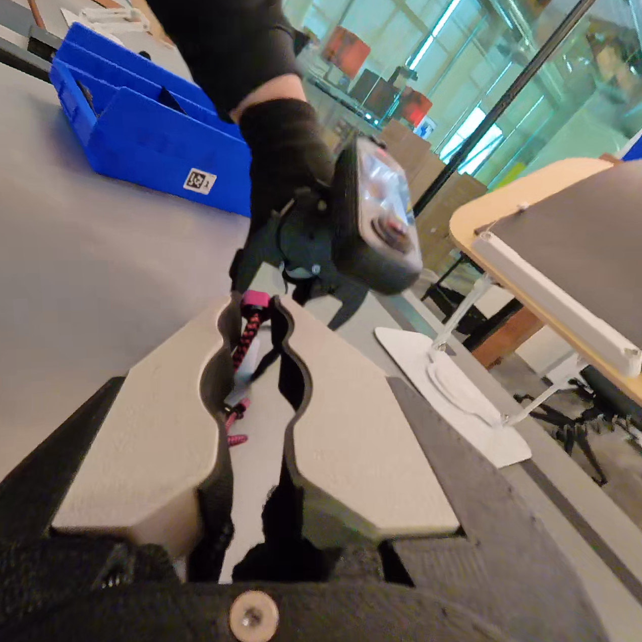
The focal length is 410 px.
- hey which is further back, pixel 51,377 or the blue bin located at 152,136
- The blue bin located at 152,136 is farther.
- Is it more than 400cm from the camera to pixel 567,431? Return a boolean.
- False
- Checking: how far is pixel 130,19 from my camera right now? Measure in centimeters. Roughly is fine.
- Looks like 114cm.
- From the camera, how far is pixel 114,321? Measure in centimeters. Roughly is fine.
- Looks like 29cm.
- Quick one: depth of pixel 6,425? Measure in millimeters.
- Its depth is about 188mm.
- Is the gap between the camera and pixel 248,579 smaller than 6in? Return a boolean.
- False
